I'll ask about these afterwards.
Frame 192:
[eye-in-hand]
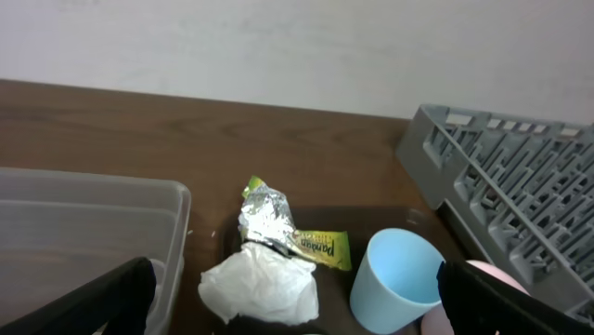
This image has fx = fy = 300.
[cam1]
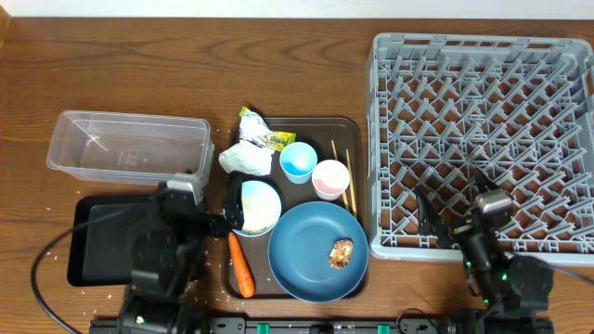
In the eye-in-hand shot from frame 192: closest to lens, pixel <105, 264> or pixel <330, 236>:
pixel <105, 264>
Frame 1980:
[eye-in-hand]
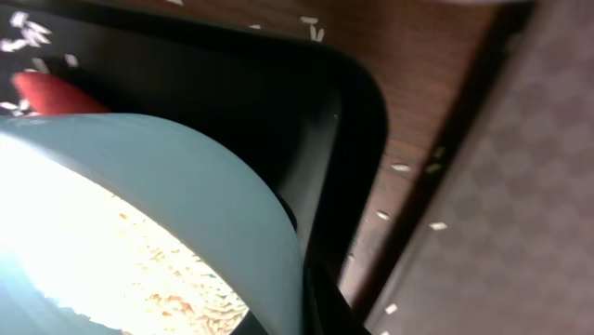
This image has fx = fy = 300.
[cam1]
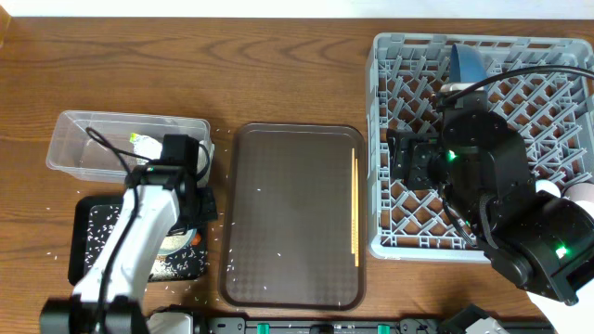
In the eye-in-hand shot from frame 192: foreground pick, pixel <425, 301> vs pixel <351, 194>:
pixel <425, 301>
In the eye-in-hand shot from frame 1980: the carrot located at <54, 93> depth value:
12 centimeters
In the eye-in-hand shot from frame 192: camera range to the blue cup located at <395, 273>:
31 centimeters
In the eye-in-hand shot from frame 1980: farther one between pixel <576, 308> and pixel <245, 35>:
pixel <576, 308>
